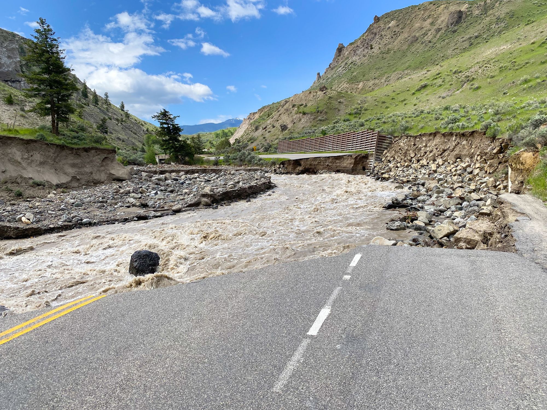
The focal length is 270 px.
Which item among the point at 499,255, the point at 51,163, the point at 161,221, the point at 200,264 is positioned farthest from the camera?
the point at 51,163

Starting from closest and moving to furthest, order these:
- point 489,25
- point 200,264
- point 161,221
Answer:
point 200,264, point 161,221, point 489,25

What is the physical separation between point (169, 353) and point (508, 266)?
246 inches

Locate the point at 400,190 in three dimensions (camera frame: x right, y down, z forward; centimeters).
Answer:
(872, -99, 1888)

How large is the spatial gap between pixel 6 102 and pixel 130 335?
214 feet

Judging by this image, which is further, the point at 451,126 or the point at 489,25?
the point at 489,25

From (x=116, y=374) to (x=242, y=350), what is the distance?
1447mm

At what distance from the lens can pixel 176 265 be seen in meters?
7.51

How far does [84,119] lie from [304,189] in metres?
71.4

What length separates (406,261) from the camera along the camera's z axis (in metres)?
6.19

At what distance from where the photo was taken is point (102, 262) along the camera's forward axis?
8.16m

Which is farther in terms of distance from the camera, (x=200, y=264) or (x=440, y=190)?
(x=440, y=190)

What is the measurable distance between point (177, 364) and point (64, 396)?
3.67 feet

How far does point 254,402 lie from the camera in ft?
8.76

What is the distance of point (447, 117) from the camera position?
86.7 ft

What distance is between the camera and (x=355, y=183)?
2316 centimetres

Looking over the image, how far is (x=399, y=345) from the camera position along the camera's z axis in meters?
3.38

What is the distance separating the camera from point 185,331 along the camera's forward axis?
3957 mm

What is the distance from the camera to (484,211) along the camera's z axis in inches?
379

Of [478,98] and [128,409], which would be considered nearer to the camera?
[128,409]

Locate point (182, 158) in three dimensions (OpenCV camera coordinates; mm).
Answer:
(-14086, -7223, 42594)

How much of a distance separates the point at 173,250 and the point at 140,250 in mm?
1036

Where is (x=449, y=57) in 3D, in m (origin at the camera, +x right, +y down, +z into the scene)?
(46.81, -39.23, 73.25)
